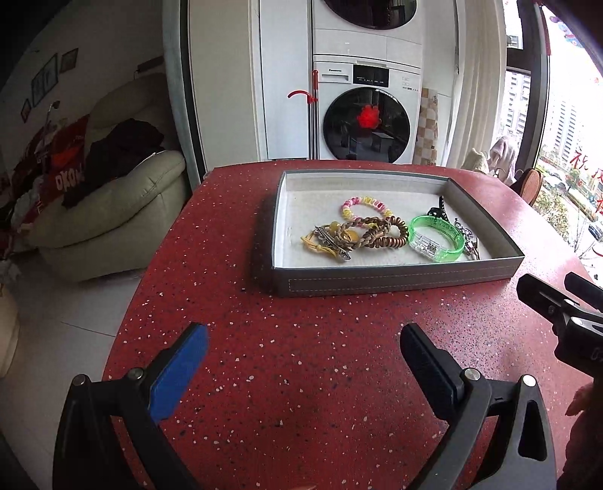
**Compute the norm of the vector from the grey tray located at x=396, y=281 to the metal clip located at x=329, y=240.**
~8.5 cm.

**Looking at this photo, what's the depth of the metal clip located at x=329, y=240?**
~24.6 cm.

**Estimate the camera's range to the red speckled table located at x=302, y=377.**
~15.0 cm.

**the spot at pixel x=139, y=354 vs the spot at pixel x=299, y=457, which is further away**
The spot at pixel x=139, y=354.

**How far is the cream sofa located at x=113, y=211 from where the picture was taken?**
~64.1 cm.

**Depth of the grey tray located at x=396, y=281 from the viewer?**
~19.2 cm.

